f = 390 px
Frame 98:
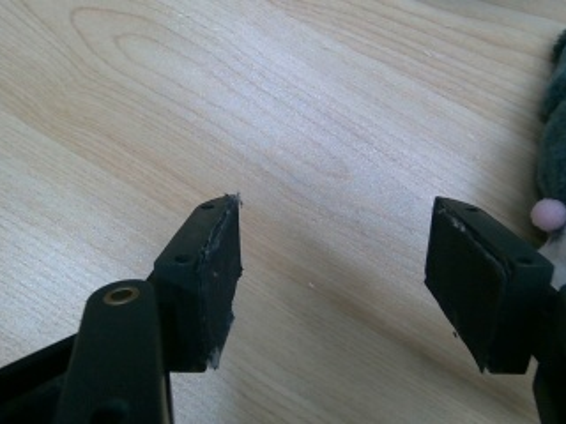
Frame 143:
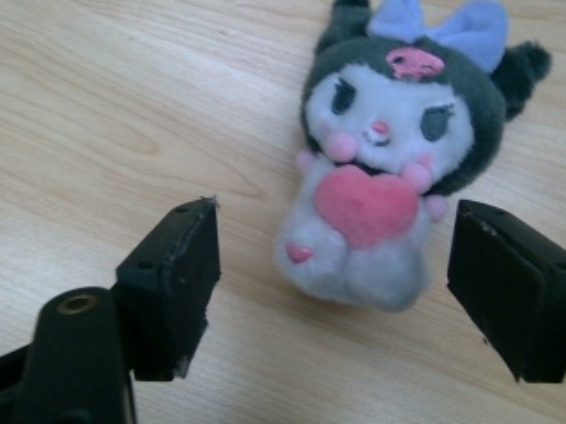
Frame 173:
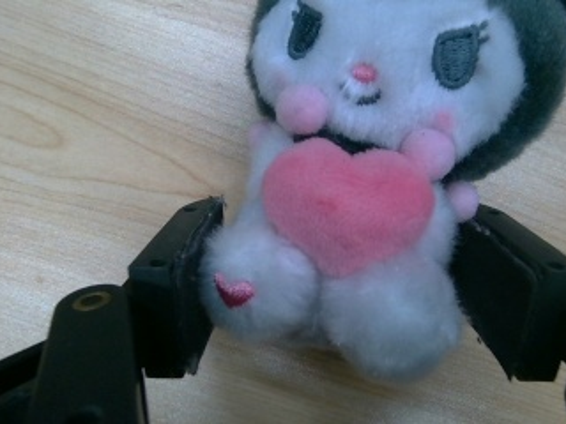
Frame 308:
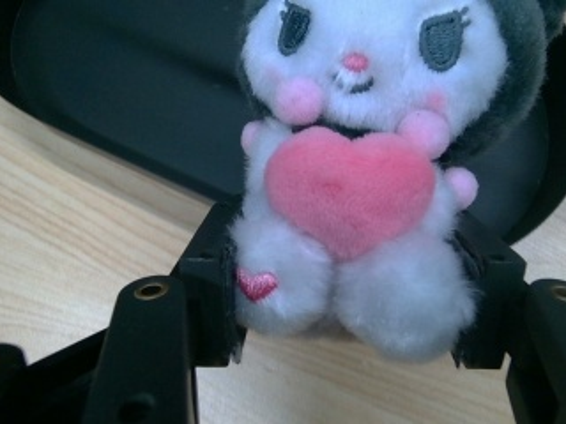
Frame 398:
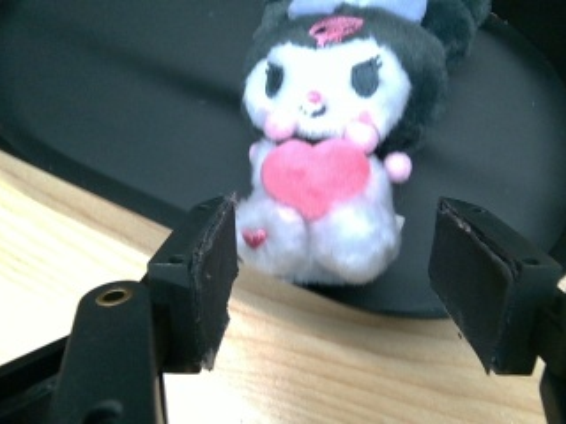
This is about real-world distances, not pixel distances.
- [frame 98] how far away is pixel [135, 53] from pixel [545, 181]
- approx 6.0 in
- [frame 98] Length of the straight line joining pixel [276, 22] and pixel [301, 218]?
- Somewhere around 3.2 in.
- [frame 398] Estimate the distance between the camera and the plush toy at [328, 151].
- Depth: 4.3 in.
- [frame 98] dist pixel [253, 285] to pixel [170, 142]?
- roughly 2.4 in
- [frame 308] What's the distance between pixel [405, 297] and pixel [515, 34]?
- Close to 1.8 in.
